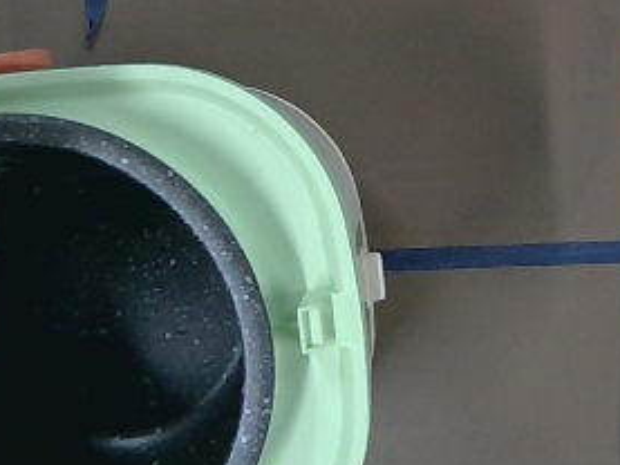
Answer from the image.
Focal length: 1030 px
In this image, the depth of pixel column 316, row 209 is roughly 0.306 metres.
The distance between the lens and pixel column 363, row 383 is 0.308 metres.
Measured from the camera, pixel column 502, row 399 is 0.466 metres away.
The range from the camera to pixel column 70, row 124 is 0.298 metres.
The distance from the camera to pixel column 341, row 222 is 0.304 metres.
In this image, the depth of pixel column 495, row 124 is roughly 0.452 metres.
